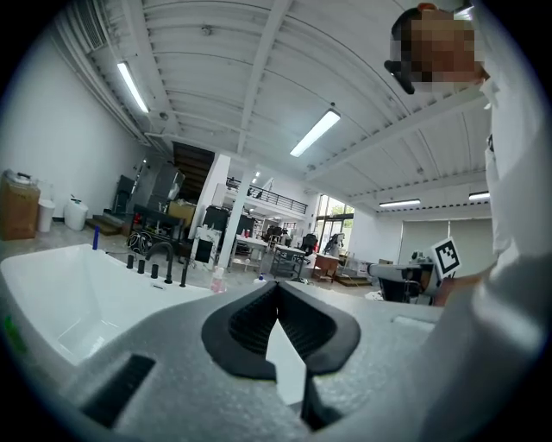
further back: pixel (354,183) or the pink bottle at pixel (217,279): pixel (354,183)
measured depth of pixel (392,255): 3.74 m
front-most of pixel (223,136), pixel (283,258): pixel (223,136)
range to pixel (307,123): 1.86 m
pixel (195,208) camera range: 2.87 m
camera-to-pixel (372,161) distance: 2.24 m
point-to-point distance pixel (372,161)–the pink bottle at pixel (217,279): 3.22 m
